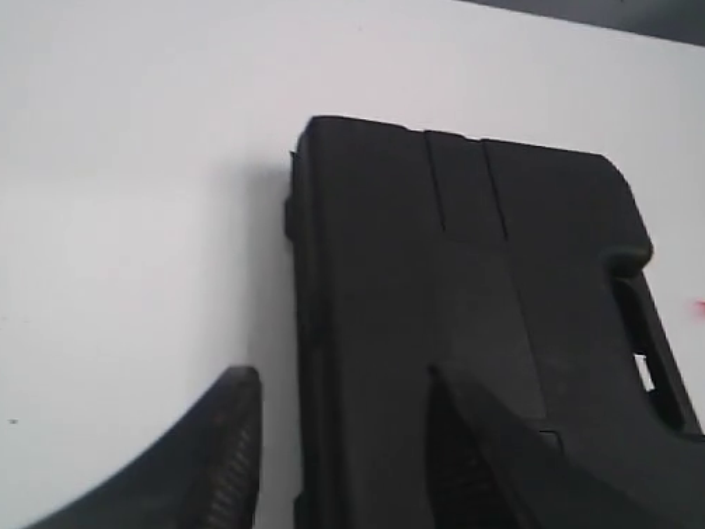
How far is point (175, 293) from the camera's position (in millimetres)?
374

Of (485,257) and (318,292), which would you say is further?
(485,257)

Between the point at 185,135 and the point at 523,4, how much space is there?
2.233 ft

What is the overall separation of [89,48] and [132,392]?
0.24 metres

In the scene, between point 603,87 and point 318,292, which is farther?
point 603,87

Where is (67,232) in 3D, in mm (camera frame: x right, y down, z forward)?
(-155, -18, 376)

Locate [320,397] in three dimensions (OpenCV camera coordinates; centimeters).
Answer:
(-1.5, 6.1, 31.9)

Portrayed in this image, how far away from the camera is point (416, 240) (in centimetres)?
36.8

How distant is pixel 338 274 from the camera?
0.34m

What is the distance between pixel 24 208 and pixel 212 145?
0.385 ft

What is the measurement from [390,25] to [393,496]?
15.33 inches

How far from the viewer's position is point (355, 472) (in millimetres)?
292

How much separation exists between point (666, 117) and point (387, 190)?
0.33m

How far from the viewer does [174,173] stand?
0.42m

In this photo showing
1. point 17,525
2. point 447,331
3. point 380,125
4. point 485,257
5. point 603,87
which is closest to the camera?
point 17,525

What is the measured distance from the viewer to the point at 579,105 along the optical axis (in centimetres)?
56.5

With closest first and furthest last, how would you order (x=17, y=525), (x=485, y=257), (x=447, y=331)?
(x=17, y=525) → (x=447, y=331) → (x=485, y=257)

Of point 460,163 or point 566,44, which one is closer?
point 460,163

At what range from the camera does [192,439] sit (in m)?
0.09

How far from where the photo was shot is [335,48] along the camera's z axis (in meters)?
0.52

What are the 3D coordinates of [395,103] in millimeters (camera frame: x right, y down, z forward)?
(32, -118, 506)

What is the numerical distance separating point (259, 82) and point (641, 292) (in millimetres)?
283

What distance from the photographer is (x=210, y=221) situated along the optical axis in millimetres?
406
